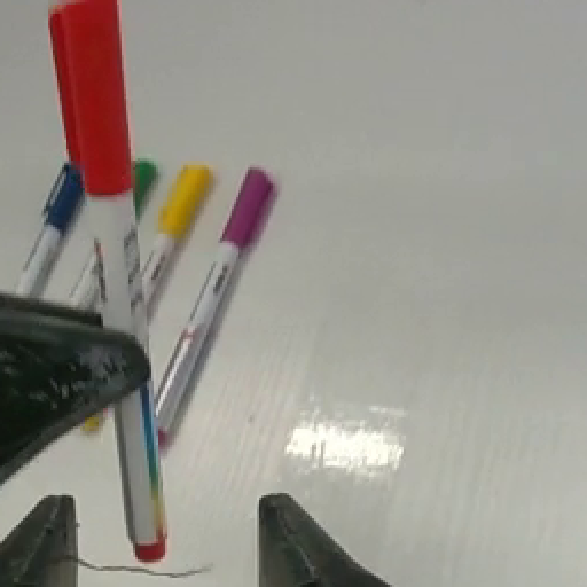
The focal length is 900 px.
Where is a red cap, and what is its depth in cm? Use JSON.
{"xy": [83, 24], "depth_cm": 17.5}
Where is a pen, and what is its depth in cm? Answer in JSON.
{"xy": [253, 200], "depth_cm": 41.3}
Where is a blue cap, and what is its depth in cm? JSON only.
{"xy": [63, 200], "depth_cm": 45.9}
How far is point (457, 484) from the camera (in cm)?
33.6
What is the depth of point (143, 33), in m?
0.500
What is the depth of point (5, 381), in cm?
18.8
